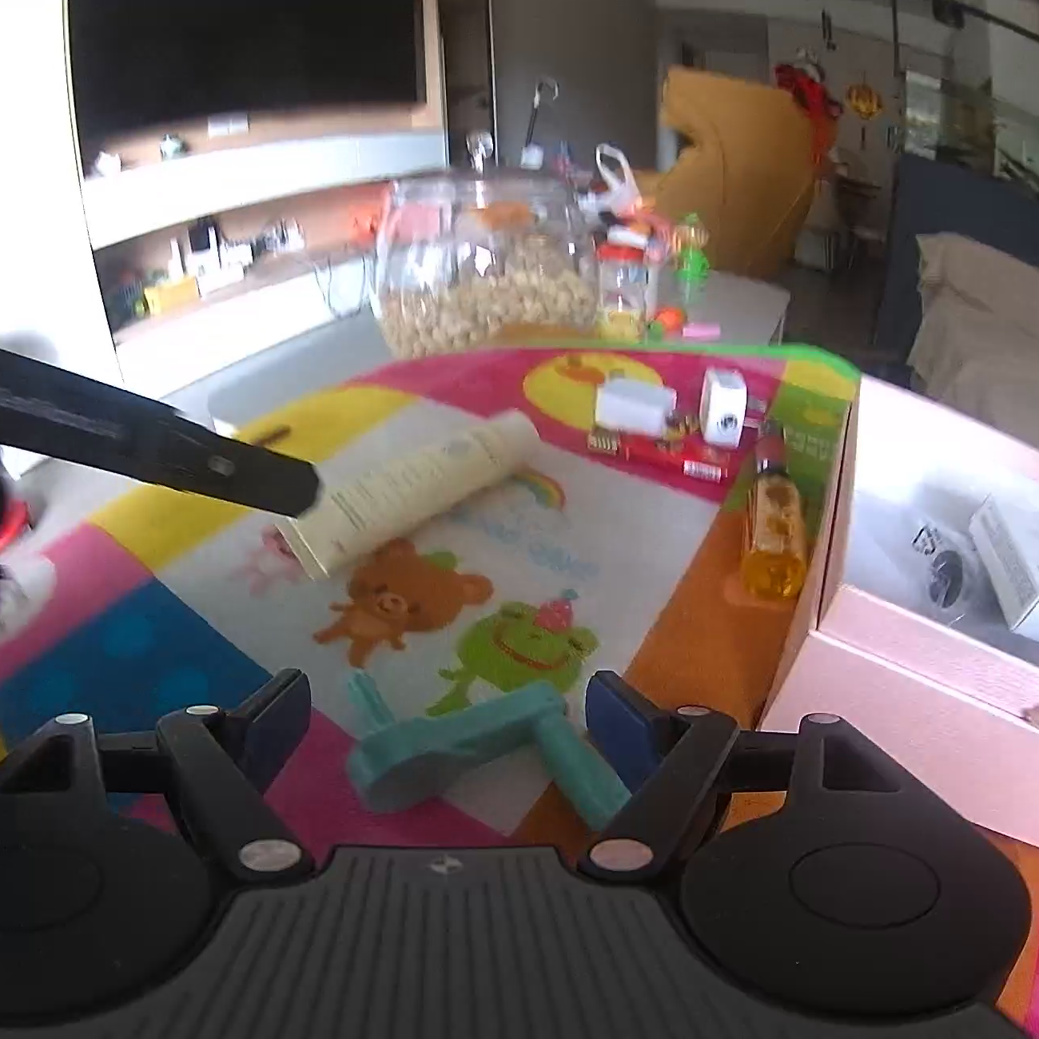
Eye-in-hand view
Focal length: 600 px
Ranking the amber bottle and the pink open box by distance from the camera, which comes out farther?
(1) the amber bottle (2) the pink open box
Answer: (1)
Need to know how long the cream tube is before moving on.
(1) 132 mm (2) 41 mm (3) 73 mm (4) 238 mm
Answer: (1)
What's the distance from my viewpoint to the cream tube?
(1) 526 mm (2) 268 mm (3) 1031 mm (4) 2021 mm
Answer: (2)
